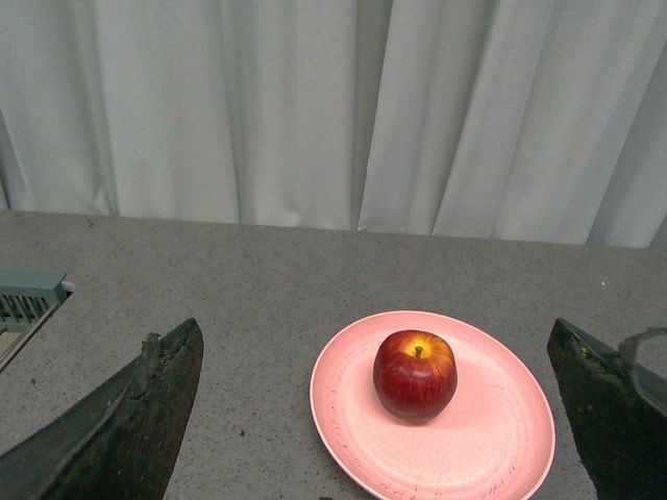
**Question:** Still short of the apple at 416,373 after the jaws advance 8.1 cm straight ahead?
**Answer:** yes

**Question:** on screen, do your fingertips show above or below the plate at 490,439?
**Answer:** The fingertips appear above the plate at 490,439 in the picture.

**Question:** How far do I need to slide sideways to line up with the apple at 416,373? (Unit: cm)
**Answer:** 6.2 cm to the right or so.

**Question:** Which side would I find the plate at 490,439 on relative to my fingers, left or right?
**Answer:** The answer is right.

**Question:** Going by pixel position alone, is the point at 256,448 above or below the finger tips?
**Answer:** In the picture, the point at 256,448 is below the finger tips.

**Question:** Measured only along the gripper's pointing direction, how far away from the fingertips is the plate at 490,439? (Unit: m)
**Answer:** Something like 0.167 m.

